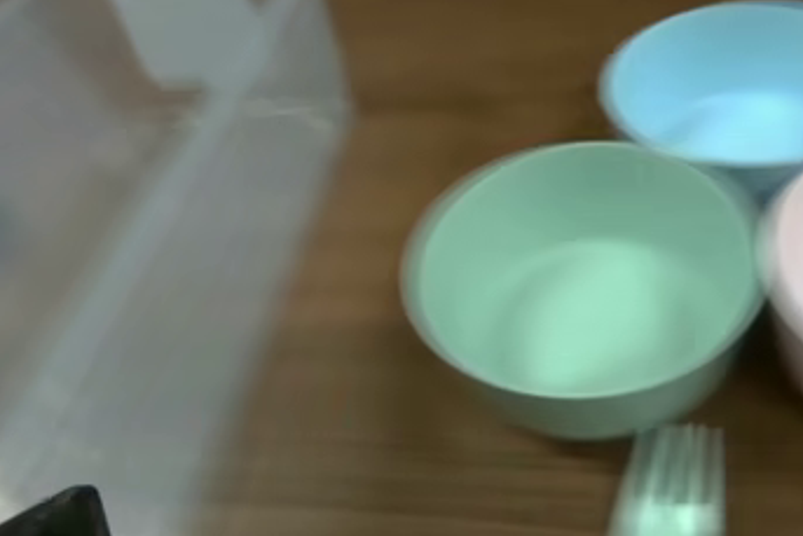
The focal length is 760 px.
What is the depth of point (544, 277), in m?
0.316
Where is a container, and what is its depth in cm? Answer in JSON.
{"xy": [108, 101], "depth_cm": 44.7}
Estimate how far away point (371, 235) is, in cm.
35.8
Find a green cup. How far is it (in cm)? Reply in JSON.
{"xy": [581, 284], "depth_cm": 31.1}
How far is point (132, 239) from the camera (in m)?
0.228
